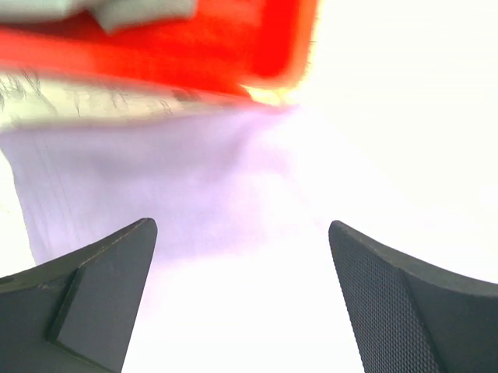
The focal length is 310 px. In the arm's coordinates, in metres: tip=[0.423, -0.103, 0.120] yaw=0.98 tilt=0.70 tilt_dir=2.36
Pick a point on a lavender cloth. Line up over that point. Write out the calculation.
Lavender cloth: pixel (243, 297)
Going straight down, the gripper lands at: (222, 188)
Error right in the image: about 0.016 m
Error up in the image: about -0.100 m
Image right, in the arm's axes = (cos(yaw), sin(yaw)) = (cos(0.98), sin(0.98)) = (0.557, 0.830)
Image up, in the arm's axes = (-sin(yaw), cos(yaw)) = (-0.830, 0.557)
Move = error right * image right + error up * image up = 0.016 * (0.557, 0.830) + (-0.100) * (-0.830, 0.557) = (0.092, -0.042) m
New position = tip + move = (0.423, -0.103) + (0.092, -0.042) = (0.515, -0.145) m
Distance to move = sqrt(0.092^2 + (-0.042)^2) = 0.101 m
Lined up before the move (within 0.02 m)? 0.101 >= 0.02, so no
